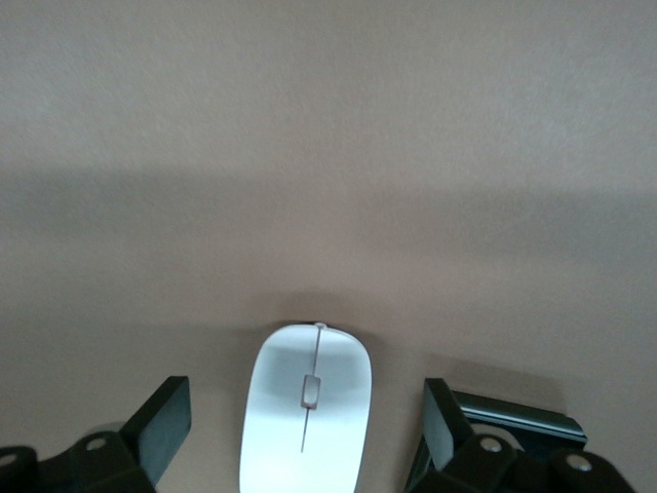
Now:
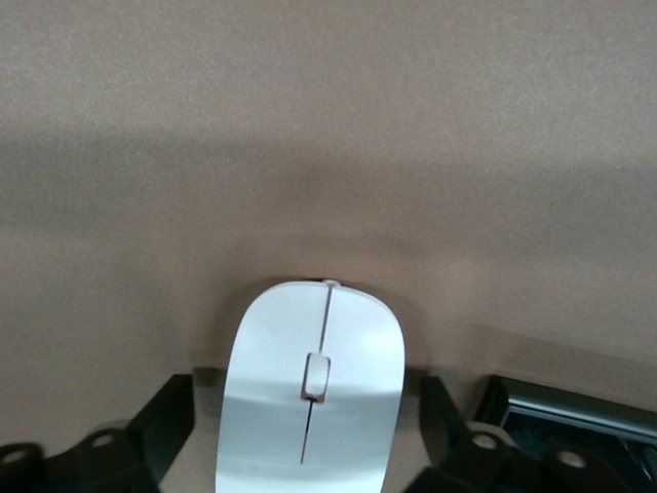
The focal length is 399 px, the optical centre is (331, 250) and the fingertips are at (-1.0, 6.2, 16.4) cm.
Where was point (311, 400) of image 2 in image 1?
[307, 408]
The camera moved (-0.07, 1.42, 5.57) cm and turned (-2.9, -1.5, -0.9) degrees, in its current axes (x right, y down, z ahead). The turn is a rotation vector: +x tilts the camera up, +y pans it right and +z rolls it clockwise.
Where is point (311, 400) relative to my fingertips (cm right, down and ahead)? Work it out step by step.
In image 1: (307, 408)
Lens distortion: small
Corrected for the turn = (307, 408) rotated by (2.9, 1.5, 0.9) degrees = (316, 385)
Parallax in y = 385 - 400 = -15 px
Pixels from centre = 385 - 250 = 135 px
Depth = (focal length × move down - pixels from centre × move ahead) / parallax = (399 × 1.42 - 135 × 5.57) / (-15) = (566.58 - 751.95) / (-15) = -185.37 / (-15) = 12.4 cm
Right of the camera = (x - centre x) × depth / focal length = (311 - 331) × 12.4 / 399 = -0.6 cm
Down from the camera = (y - centre y) × depth / focal length = (400 - 250) × 12.4 / 399 = 4.7 cm
From the fingertips = (right, down, depth) - fingertips = (-0.6, 4.7, 12.4) - (-1.0, 6.2, 16.4) = (0.4, -1.5, -4.0) cm
Between the fingers? no
